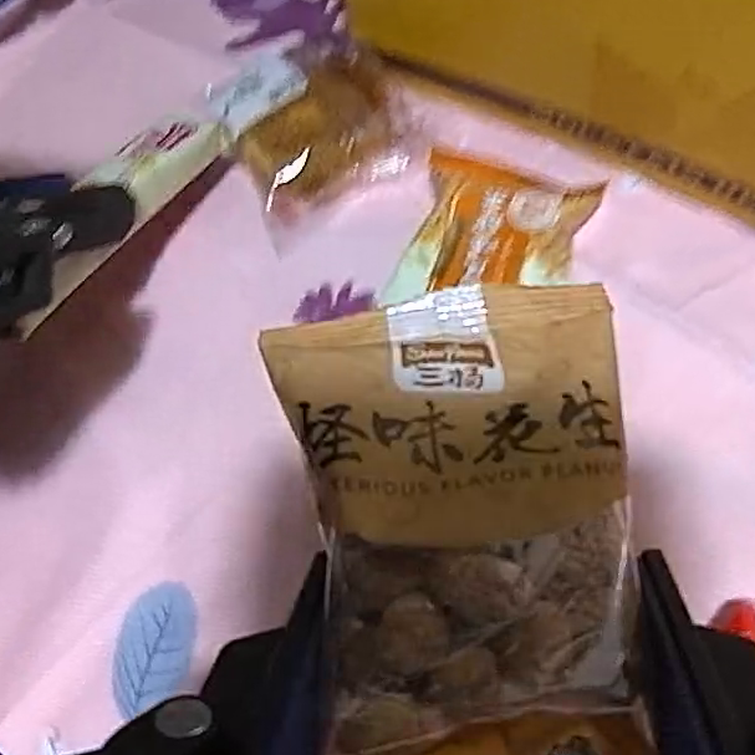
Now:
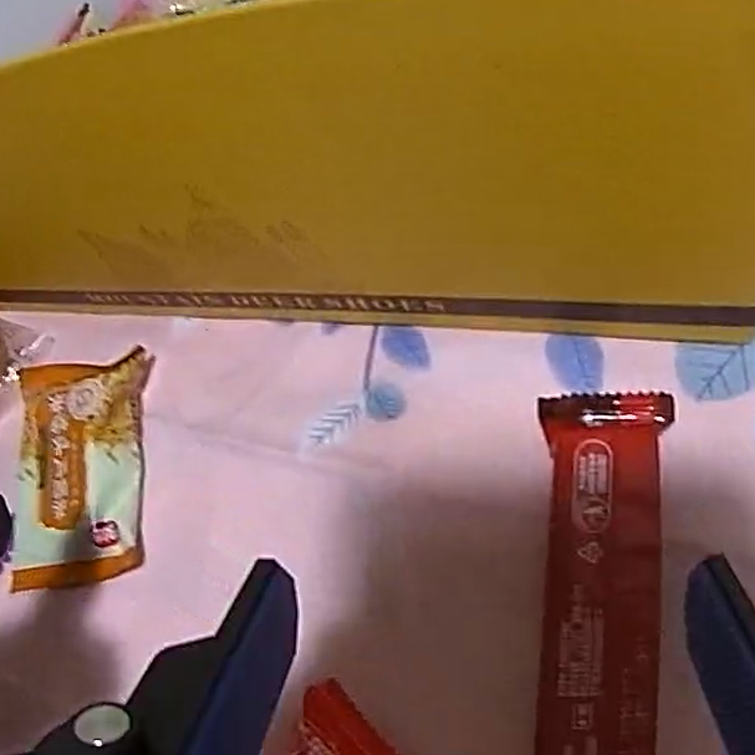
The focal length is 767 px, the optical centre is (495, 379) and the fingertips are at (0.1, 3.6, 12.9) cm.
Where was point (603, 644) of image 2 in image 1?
out of view
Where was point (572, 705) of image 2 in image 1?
out of view
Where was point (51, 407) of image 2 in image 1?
[485, 202]
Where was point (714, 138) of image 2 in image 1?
out of view
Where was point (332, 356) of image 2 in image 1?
out of view
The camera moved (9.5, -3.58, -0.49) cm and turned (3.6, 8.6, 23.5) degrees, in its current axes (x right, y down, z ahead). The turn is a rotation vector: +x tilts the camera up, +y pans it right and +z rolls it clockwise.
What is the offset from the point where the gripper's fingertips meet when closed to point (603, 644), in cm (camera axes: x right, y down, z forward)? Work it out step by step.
Same point in image 1: out of view, so can't triangulate
Depth ≈ 16.4 cm
Right of the camera ≈ 2.4 cm
Down from the camera ≈ 6.0 cm
Offset = (right, down, depth) - fingertips = (2.4, 6.0, 16.4) - (0.1, 3.6, 12.9) = (2.3, 2.4, 3.5) cm
Between the fingers? no
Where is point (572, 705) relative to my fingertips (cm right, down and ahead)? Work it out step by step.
Same point in image 1: out of view, so can't triangulate
Depth ≈ 15.8 cm
Right of the camera ≈ 1.7 cm
Down from the camera ≈ 7.2 cm
Offset = (right, down, depth) - fingertips = (1.7, 7.2, 15.8) - (0.1, 3.6, 12.9) = (1.6, 3.6, 2.9) cm
Between the fingers? no
